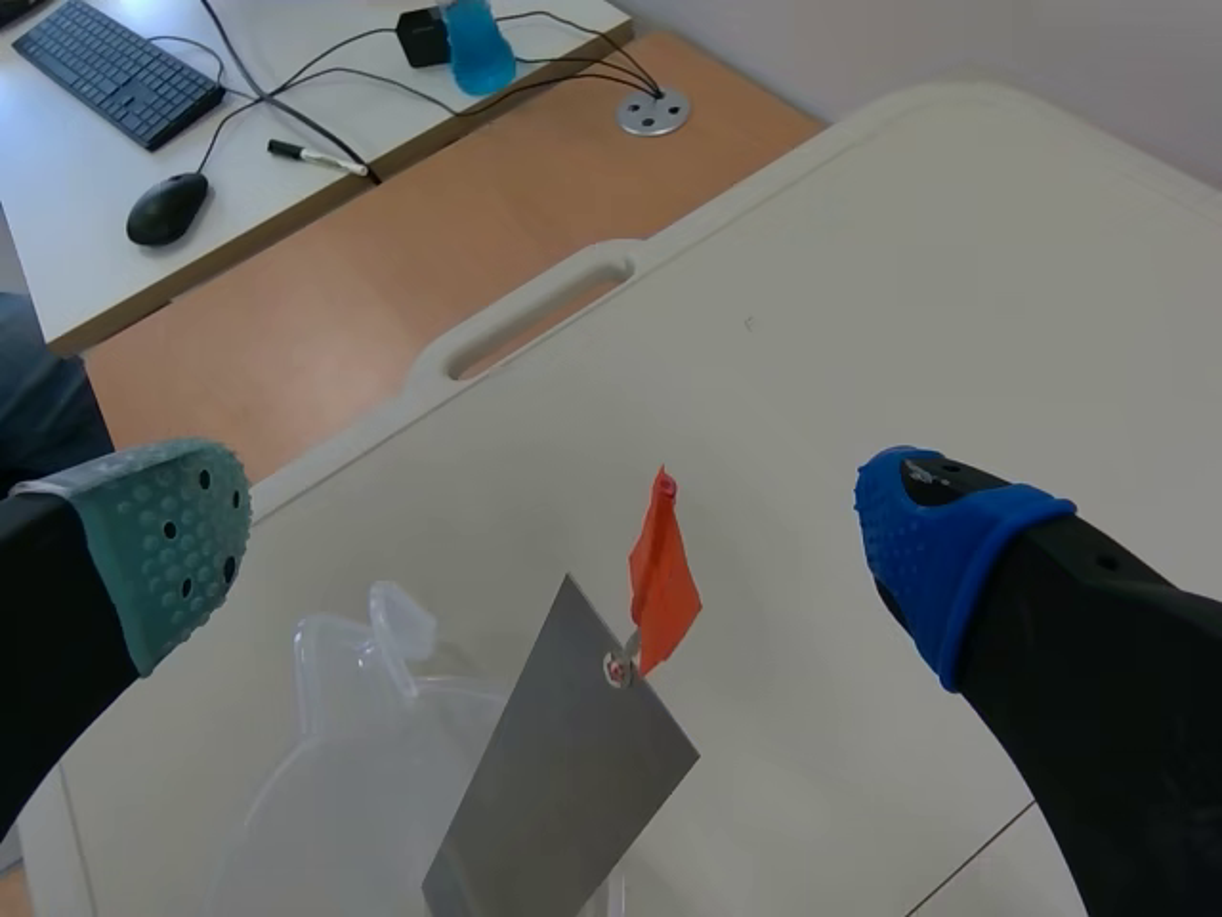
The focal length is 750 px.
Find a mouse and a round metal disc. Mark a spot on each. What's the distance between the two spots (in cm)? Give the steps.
Mouse: at (163, 214), depth: about 75.4 cm
Round metal disc: at (646, 115), depth: about 75.9 cm
Offset across the image: about 50.4 cm
Depth offset = 75.9 - 75.4 = 0.5 cm
Distance = sqrt(offset across the image^2 + depth offset^2) = sqrt(50.4^2 + 0.5^2) = 50.4 cm
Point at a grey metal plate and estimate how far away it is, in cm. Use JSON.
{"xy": [587, 755], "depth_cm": 14.9}
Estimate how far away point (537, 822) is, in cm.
16.8
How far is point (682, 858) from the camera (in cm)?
23.1
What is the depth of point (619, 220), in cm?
69.4
